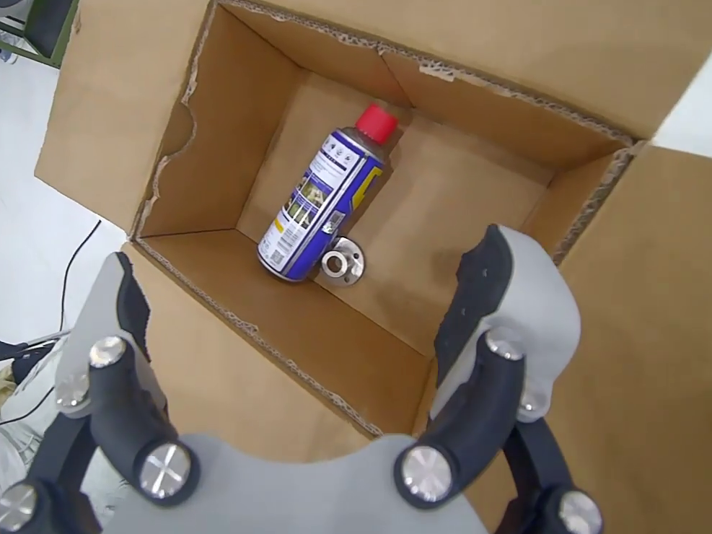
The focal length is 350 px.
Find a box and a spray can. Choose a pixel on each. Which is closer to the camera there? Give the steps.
Box: pixel (529, 19), depth ~ 15.7 cm
Spray can: pixel (337, 180), depth ~ 32.6 cm
Comparison: 15.7 < 32.6
Answer: box
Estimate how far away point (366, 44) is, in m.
0.215
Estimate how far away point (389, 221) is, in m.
0.368
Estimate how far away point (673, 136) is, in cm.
25.9
